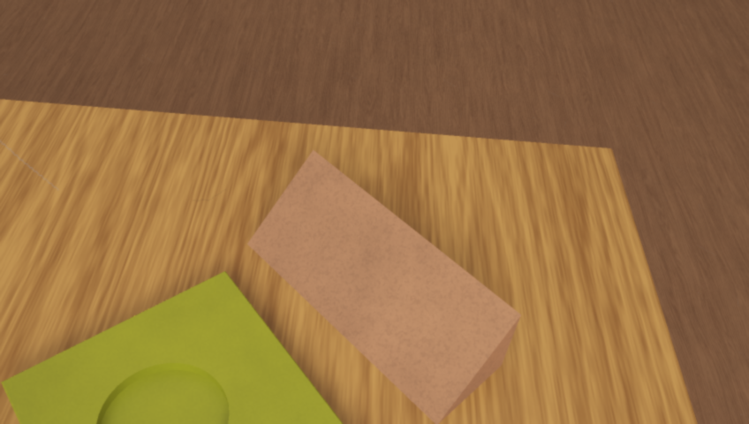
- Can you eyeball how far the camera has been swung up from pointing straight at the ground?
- 44°
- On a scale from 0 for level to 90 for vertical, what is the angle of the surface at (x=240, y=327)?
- 0°
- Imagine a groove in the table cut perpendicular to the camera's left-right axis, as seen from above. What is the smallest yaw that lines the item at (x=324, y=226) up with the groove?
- 48°
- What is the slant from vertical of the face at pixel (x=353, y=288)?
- 48°
